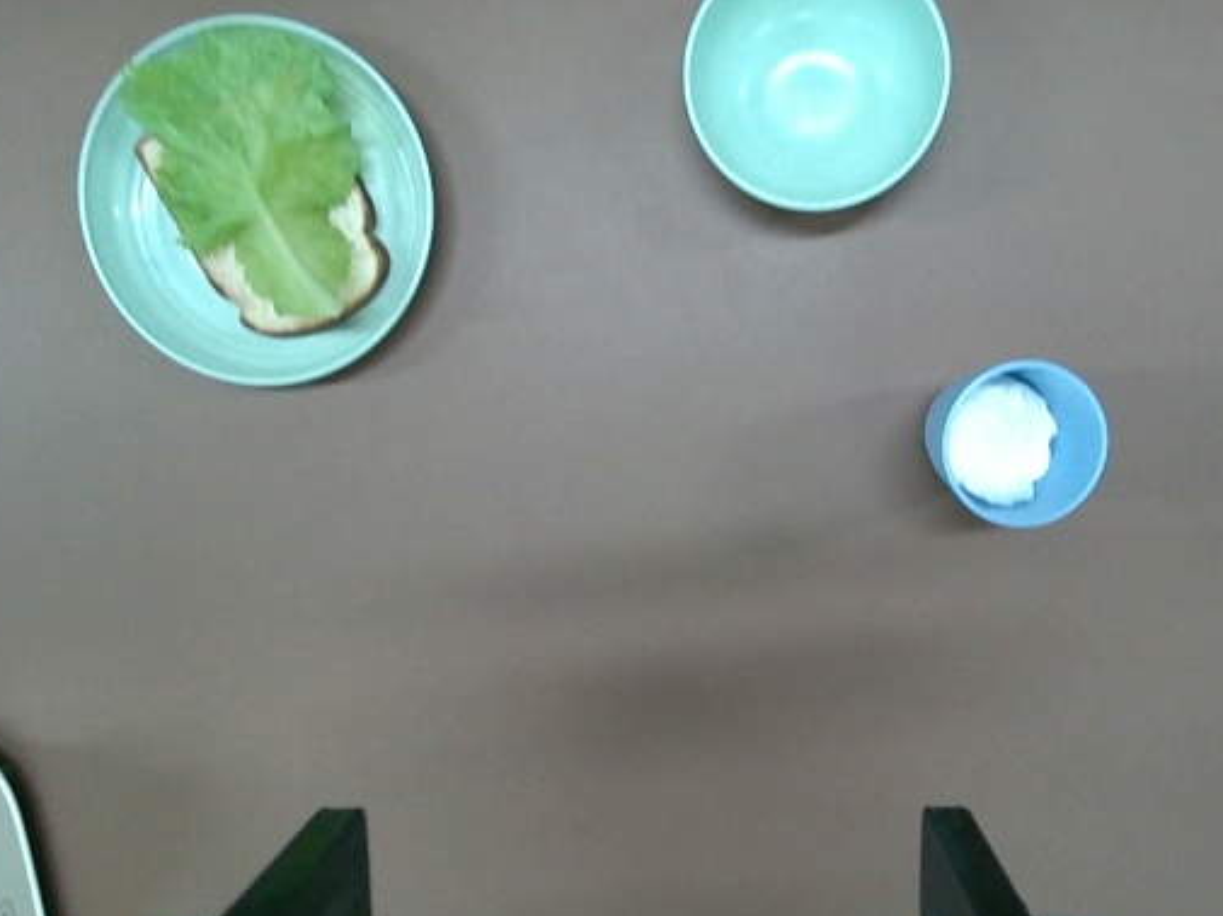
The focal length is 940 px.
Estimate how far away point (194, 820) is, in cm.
58.9
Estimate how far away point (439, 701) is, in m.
0.574
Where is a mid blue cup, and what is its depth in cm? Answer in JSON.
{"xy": [1078, 451], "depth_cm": 47.5}
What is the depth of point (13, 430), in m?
0.561
